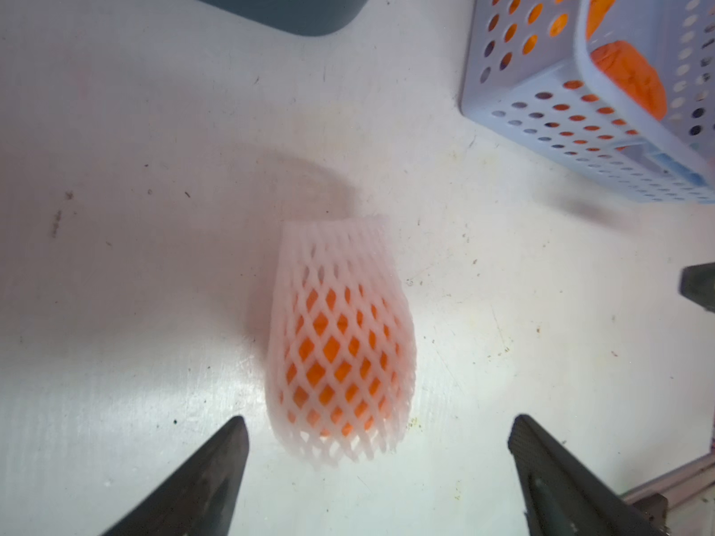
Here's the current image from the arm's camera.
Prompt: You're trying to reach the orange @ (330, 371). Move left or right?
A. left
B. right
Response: A

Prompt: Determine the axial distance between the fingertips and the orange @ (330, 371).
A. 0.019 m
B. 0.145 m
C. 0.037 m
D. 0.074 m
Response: A

